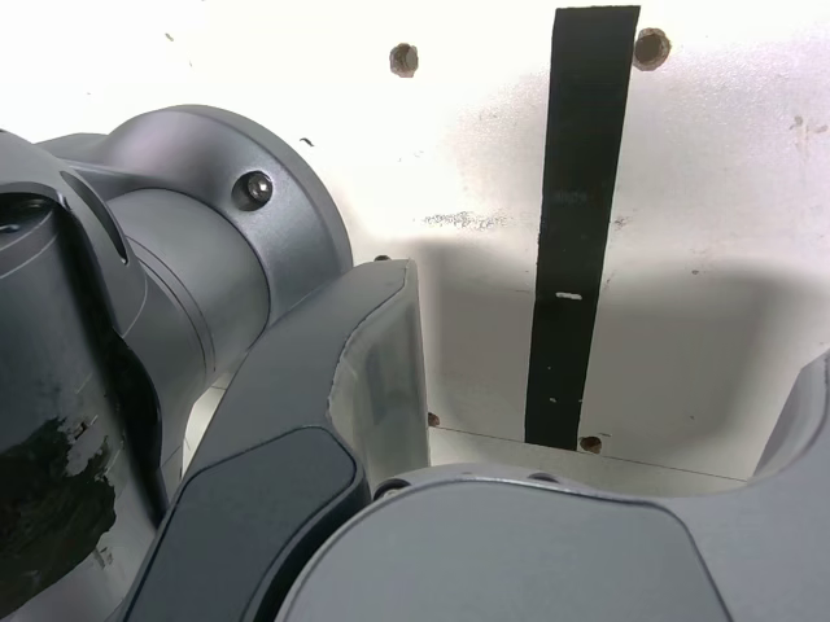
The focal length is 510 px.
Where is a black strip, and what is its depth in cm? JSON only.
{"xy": [592, 38], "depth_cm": 12.6}
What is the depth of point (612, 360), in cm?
17.2
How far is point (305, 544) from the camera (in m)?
0.062
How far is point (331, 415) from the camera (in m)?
0.077
